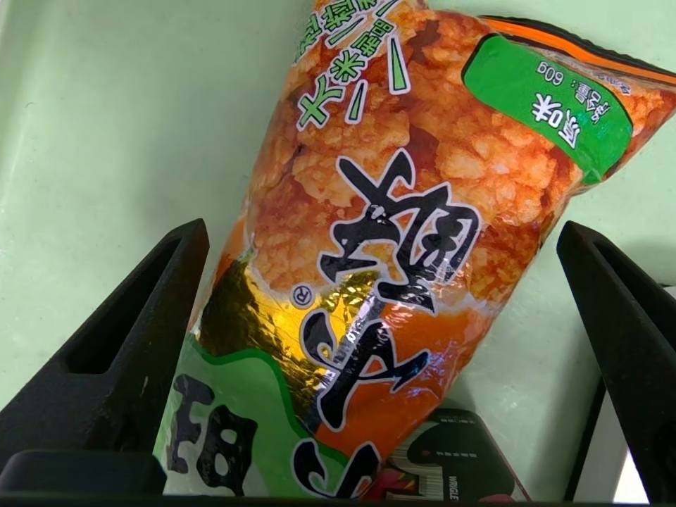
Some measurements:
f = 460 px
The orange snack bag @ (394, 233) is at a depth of 8.0 cm.
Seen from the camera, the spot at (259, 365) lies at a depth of 8.7 cm.
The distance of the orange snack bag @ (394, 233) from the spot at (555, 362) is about 8.8 cm.
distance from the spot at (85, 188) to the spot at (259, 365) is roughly 8.8 cm
